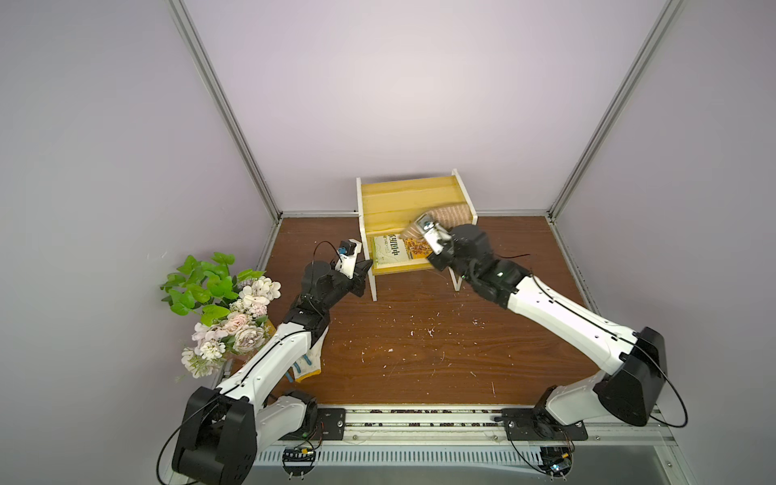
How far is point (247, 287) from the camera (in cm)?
66.7
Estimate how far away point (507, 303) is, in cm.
53.8
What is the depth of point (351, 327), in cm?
92.4
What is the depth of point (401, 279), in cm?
102.9
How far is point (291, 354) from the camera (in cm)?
54.0
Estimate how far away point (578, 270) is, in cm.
111.1
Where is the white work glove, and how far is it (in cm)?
(310, 364), 84.0 cm
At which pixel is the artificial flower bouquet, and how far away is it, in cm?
(233, 301), 66.2 cm
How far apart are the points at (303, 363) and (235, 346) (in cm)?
28.6
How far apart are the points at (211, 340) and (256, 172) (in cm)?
68.1
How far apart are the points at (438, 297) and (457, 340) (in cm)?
15.4
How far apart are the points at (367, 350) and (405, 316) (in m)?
0.16
